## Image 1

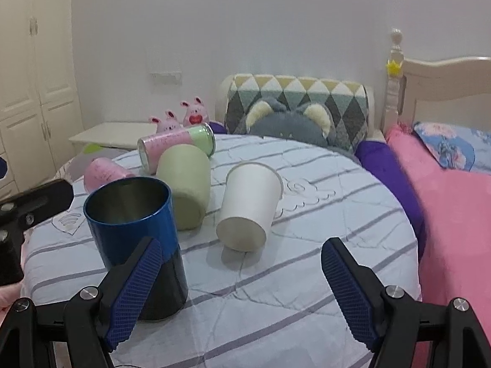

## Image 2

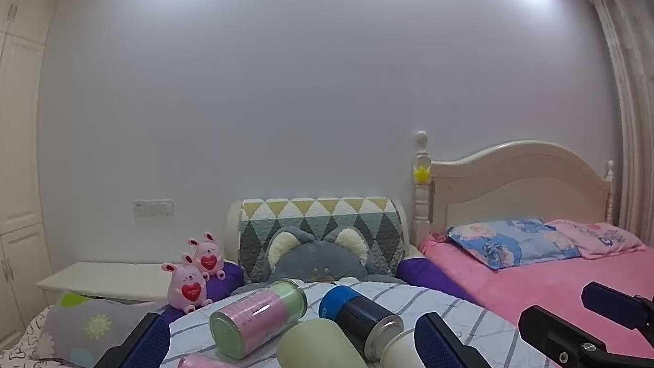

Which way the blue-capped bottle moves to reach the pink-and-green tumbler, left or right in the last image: left.
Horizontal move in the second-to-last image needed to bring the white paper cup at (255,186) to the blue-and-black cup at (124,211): left.
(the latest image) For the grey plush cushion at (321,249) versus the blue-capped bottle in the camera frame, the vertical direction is up.
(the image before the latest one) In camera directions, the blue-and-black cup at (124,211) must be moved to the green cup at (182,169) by 0.025 m right, 0.036 m up and 0.116 m forward.
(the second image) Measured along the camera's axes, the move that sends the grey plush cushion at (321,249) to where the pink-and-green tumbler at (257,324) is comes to 0.150 m left, 0.042 m down and 0.692 m back.
